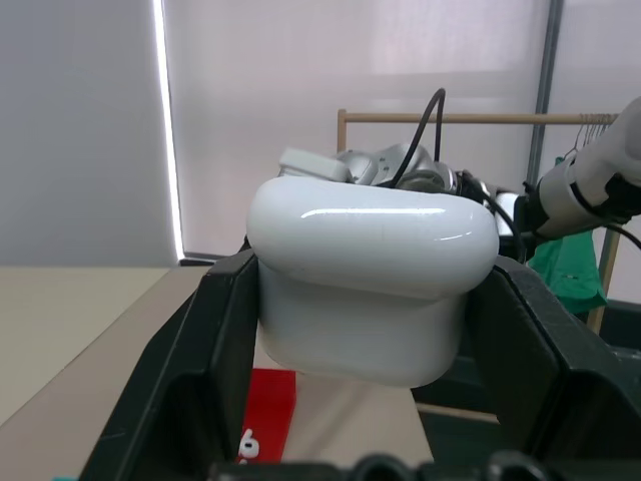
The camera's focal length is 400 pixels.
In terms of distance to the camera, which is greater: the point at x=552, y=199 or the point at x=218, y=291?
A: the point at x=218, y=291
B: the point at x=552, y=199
B: the point at x=552, y=199
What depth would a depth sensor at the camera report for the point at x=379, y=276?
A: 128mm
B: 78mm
B: 78mm
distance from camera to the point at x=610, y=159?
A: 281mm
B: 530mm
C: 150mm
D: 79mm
A: 281mm
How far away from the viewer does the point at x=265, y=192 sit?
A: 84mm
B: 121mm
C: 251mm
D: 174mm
A: 84mm
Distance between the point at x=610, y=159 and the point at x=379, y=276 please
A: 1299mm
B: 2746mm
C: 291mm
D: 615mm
C: 291mm
